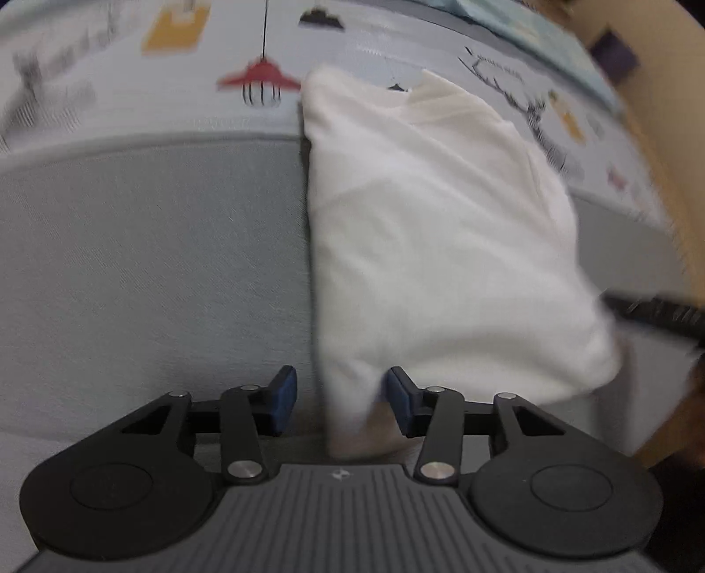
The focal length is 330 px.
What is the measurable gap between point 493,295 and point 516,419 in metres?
0.118

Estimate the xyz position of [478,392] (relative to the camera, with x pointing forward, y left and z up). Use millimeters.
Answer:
(170, -76, -54)

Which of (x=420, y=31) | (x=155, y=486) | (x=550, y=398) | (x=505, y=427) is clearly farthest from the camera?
(x=420, y=31)

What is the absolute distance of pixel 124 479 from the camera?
0.159 ft

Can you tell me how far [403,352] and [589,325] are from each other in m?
0.164

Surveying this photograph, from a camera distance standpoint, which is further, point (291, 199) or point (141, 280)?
point (291, 199)

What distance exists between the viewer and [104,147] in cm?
17.7

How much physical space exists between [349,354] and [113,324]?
0.136 m

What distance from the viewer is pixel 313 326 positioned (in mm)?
194

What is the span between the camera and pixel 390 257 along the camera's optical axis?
6.79 inches

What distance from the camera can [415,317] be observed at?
0.551ft

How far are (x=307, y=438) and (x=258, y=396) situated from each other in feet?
0.291

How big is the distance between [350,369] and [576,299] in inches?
7.25

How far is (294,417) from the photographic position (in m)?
0.176

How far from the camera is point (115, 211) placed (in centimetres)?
17.1

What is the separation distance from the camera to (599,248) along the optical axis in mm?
337

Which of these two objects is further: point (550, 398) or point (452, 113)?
point (452, 113)

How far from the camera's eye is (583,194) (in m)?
0.363

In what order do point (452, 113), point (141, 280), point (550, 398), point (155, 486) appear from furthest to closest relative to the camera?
point (452, 113) → point (550, 398) → point (141, 280) → point (155, 486)

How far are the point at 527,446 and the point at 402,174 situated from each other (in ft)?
0.542

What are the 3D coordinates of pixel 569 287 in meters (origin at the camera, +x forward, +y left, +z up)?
(0.212, -0.174, 0.007)

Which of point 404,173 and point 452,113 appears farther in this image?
point 452,113

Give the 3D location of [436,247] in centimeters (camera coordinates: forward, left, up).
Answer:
(18.3, -5.3, 2.8)
